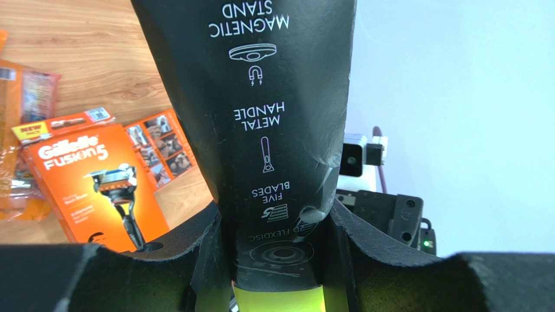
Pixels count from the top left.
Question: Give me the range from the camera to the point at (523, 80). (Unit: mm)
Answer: 537 mm.

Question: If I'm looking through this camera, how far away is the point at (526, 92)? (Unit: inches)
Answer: 21.3 in.

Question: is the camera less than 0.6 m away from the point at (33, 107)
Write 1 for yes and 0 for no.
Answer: 1

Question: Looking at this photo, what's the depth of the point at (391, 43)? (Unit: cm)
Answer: 63.9 cm.

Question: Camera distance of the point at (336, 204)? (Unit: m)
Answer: 0.114 m.

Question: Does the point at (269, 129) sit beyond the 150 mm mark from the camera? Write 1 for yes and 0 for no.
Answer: 0

